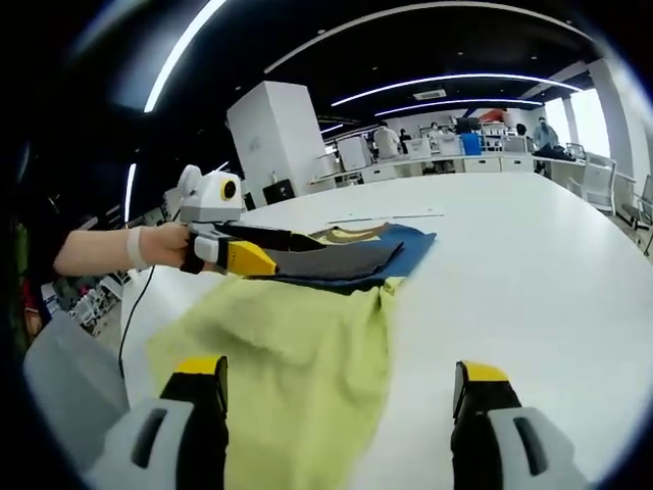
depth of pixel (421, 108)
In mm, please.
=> around 4898 millimetres
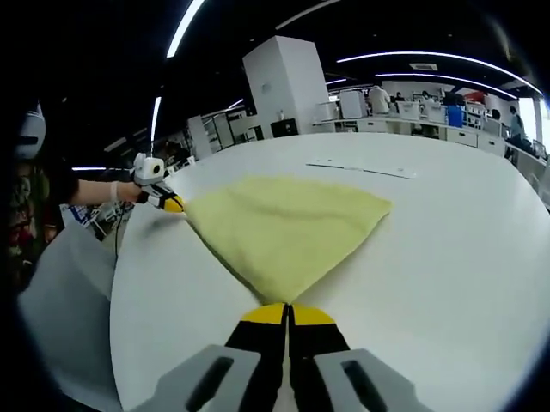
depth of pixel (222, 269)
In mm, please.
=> around 208 millimetres
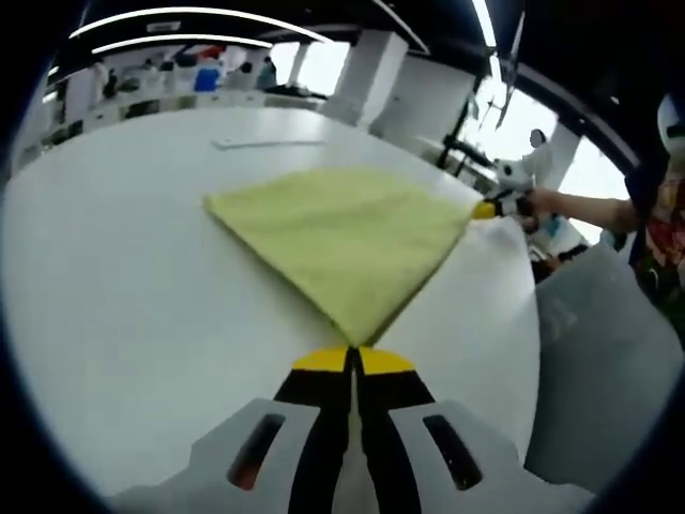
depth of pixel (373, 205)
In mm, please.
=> around 299 millimetres
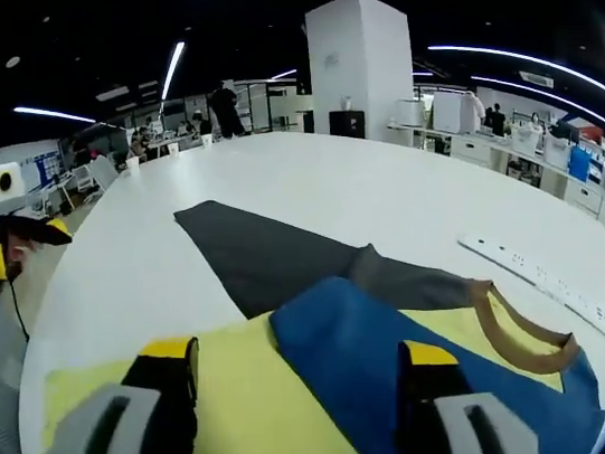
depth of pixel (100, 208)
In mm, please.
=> around 503 millimetres
